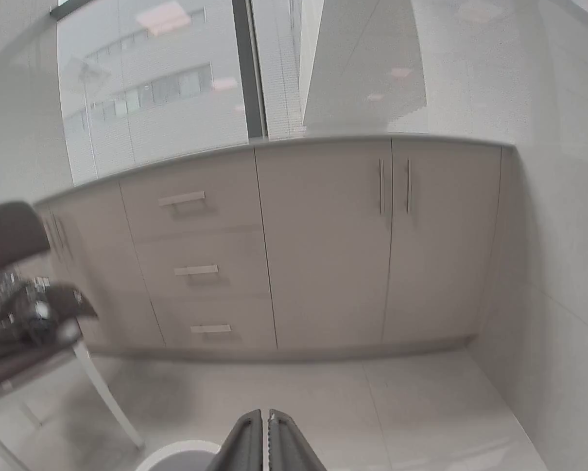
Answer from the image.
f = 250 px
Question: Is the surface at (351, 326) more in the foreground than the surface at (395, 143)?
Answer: No

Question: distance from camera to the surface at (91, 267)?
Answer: 0.758 m

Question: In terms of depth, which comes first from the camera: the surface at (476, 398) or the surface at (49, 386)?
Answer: The surface at (49, 386)

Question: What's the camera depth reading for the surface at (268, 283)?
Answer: 0.767 m

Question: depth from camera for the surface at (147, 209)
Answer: 0.711 m

